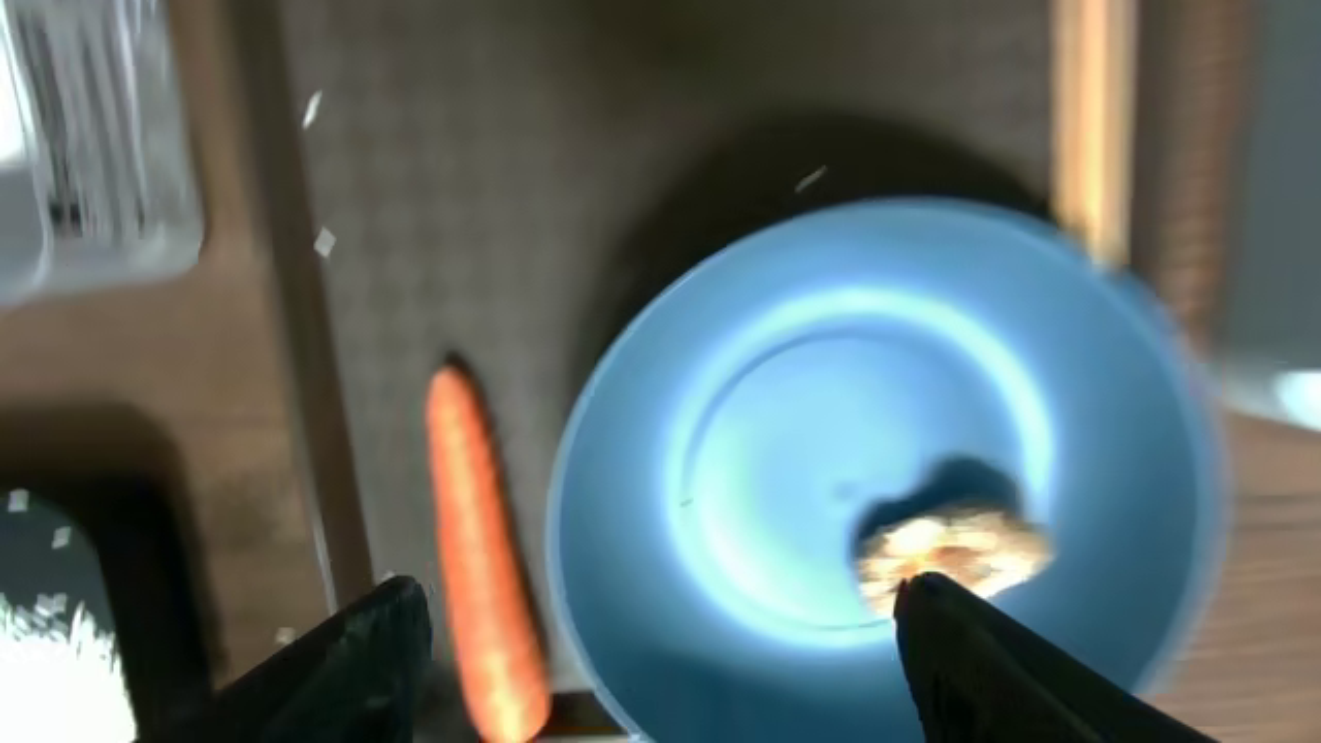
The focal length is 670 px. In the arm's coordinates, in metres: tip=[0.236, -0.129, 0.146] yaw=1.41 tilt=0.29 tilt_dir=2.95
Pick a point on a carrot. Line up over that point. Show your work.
Carrot: at (492, 632)
Spot straight below the gripper: (659, 405)
Gap right in the image ≈ -0.061 m
Gap up in the image ≈ -0.088 m
Image right, in the arm's axes = (cos(yaw), sin(yaw)) = (cos(1.41), sin(1.41)) = (0.160, 0.987)
Image up, in the arm's axes = (-sin(yaw), cos(yaw)) = (-0.987, 0.160)
Move = gap right · image right + gap up · image up = -0.061 · (0.160, 0.987) + (-0.088) · (-0.987, 0.160) = (0.077, -0.074) m
Goal = tip + move = (0.236, -0.129) + (0.077, -0.074) = (0.313, -0.203) m
Length of the move = √(0.077² + (-0.074)²) = 0.107 m
Lined up before moving (within 0.02 m)? 0.107 ≥ 0.02, so no
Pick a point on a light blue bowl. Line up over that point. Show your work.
Light blue bowl: at (900, 337)
Spot straight below the gripper: (659, 405)
Gap right in the image ≈ 0.085 m
Gap up in the image ≈ 0.023 m
Image right, in the arm's axes = (cos(yaw), sin(yaw)) = (cos(1.41), sin(1.41)) = (0.160, 0.987)
Image up, in the arm's axes = (-sin(yaw), cos(yaw)) = (-0.987, 0.160)
Move = gap right · image right + gap up · image up = 0.085 · (0.160, 0.987) + 0.023 · (-0.987, 0.160) = (-0.009, 0.088) m
Goal = tip + move = (0.236, -0.129) + (-0.009, 0.088) = (0.227, -0.041) m
Length of the move = √((-0.009)² + 0.088²) = 0.088 m
Lined up before moving (within 0.02 m)? 0.088 ≥ 0.02, so no
